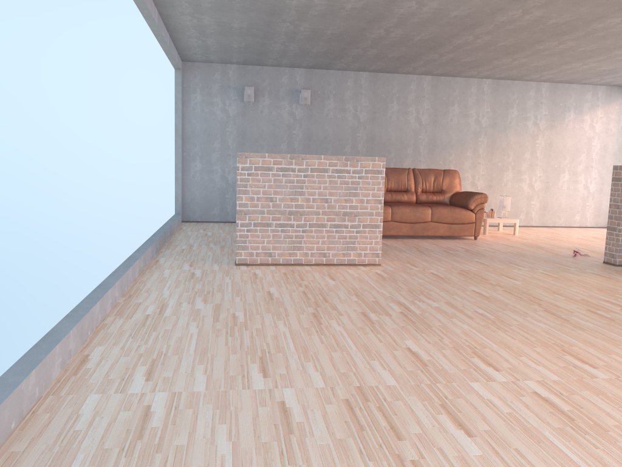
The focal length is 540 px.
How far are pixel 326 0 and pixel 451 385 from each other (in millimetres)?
3843

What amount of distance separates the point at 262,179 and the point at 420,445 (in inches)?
137

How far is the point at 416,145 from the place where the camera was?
8.95 metres

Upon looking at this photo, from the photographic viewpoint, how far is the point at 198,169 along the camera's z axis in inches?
334

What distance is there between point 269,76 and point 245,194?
13.3 ft

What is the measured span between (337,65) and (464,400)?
6777 mm

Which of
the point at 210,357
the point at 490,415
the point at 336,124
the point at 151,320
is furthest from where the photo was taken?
the point at 336,124

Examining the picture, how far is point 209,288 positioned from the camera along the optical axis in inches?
163

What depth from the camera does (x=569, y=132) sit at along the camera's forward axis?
9320 millimetres

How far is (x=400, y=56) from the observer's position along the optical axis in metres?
7.35

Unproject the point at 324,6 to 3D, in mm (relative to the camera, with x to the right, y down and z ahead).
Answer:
(125, -2173, 5174)

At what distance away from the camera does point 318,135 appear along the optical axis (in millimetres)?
8692

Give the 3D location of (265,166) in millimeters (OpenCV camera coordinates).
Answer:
(-426, -618, 5006)

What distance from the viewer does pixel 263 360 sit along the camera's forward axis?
105 inches

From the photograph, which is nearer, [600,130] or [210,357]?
[210,357]

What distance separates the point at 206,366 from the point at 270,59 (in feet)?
20.2

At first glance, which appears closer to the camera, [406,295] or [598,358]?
[598,358]

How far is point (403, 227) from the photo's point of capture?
7277 mm

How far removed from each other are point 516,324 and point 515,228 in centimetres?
515

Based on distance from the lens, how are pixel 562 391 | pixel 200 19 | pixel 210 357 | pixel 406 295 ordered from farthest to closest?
pixel 200 19 → pixel 406 295 → pixel 210 357 → pixel 562 391

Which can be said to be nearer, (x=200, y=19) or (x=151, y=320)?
(x=151, y=320)

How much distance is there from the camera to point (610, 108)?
937cm

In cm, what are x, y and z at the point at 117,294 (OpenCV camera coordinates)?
(-132, 42, 367)
